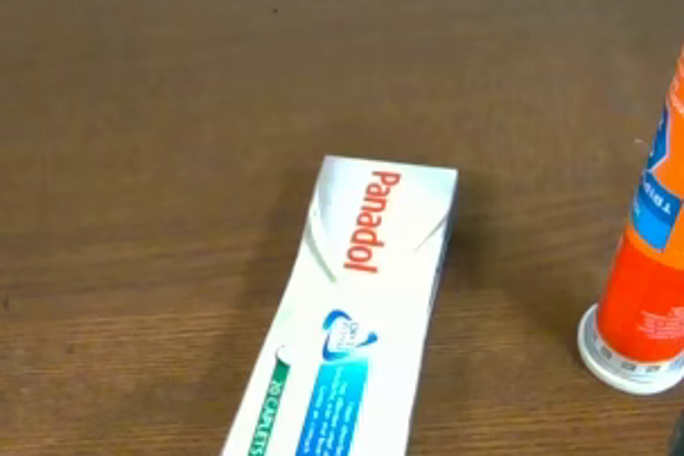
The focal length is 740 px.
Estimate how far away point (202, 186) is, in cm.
31.5
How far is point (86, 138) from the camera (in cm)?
34.6
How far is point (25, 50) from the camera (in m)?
0.401
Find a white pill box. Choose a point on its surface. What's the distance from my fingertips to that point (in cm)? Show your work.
Where the fingertips would meet: pixel (308, 455), depth ≈ 9.5 cm
White pill box: pixel (317, 443), depth ≈ 20.3 cm
Ahead = object depth - fingertip depth = 20.3 - 9.5 = 10.8 cm
Right of the fingertips ≈ 0.1 cm
Down from the fingertips ≈ 3.5 cm
Total distance = sqrt(ahead^2 + right^2 + down^2) = sqrt(10.8^2 + 0.1^2 + 3.5^2) = 11.4 cm
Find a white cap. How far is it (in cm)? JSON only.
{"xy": [642, 378], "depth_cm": 22.7}
